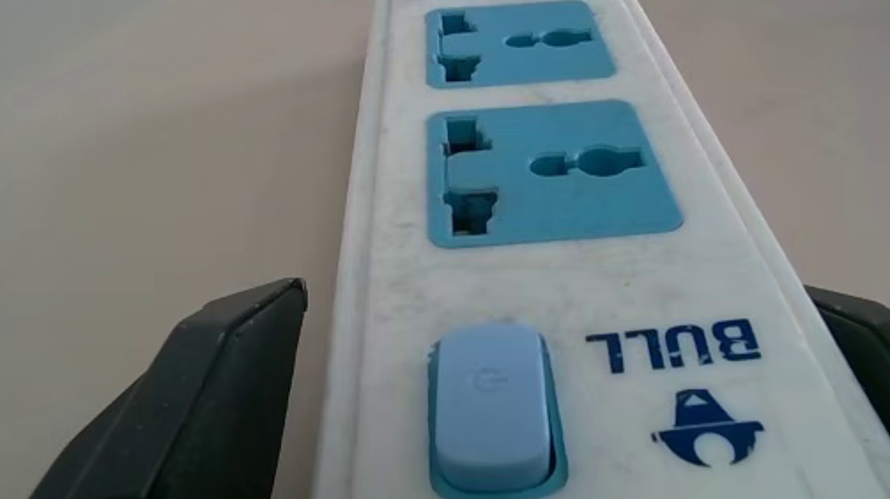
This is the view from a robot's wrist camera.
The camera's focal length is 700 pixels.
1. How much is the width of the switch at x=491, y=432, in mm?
~11 millimetres
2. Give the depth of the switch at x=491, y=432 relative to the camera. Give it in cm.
~6.6 centimetres
